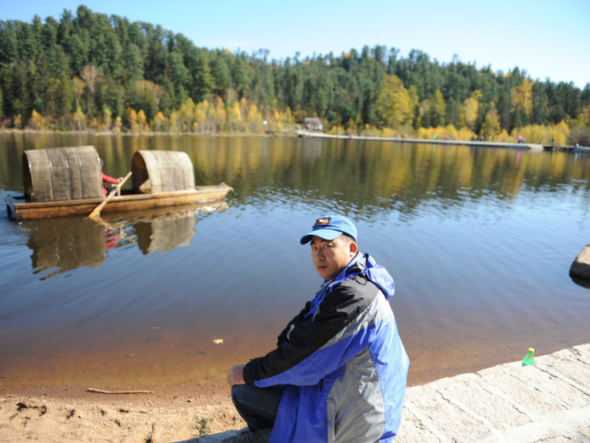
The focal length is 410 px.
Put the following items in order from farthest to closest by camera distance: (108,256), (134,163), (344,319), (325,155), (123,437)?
(325,155) > (134,163) > (108,256) > (123,437) > (344,319)

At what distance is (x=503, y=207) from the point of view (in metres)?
20.9

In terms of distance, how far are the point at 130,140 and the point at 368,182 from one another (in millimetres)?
51067

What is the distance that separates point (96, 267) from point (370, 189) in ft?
57.2

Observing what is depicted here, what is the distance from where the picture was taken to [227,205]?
63.5 ft

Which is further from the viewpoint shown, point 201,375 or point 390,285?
point 201,375

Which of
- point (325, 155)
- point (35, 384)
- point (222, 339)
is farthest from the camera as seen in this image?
point (325, 155)

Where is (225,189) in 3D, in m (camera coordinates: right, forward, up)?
(-3.46, 20.07, 1.61)

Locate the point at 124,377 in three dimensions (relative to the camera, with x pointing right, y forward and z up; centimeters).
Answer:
(-263, 623, -241)

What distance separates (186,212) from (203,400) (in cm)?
1279

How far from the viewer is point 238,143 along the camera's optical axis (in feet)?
225

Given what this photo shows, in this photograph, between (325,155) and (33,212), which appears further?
(325,155)

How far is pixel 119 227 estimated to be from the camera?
14991mm

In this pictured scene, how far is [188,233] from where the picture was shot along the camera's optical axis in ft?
47.8

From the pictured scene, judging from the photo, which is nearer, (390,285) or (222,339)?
(390,285)

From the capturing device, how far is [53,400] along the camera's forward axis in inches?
217

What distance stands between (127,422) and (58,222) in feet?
40.5

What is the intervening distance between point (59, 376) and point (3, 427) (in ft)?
5.77

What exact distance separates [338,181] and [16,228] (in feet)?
62.6

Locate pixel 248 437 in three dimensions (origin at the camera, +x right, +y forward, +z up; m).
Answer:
(-0.39, 3.42, -1.82)

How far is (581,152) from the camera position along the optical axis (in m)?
75.0

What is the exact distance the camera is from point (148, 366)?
6525 millimetres

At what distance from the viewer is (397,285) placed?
10342 millimetres
